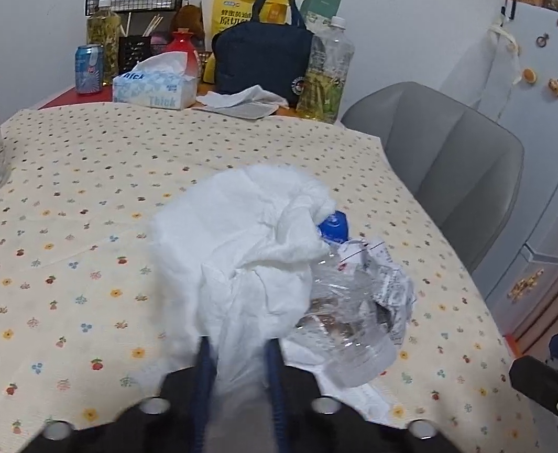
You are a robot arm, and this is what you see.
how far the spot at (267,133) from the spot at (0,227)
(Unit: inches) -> 15.9 inches
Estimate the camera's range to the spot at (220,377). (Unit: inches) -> Looks like 4.1 inches.
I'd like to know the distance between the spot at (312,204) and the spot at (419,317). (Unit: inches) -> About 6.3 inches apart.
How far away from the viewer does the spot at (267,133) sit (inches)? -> It's roughly 20.0 inches from the lens.
